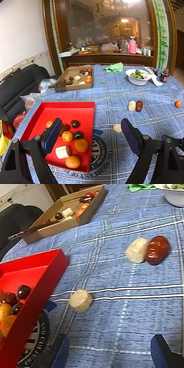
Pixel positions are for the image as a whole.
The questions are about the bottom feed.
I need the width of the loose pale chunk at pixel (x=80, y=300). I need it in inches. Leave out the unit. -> 1.2
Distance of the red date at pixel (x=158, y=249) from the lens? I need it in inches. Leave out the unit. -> 9.0
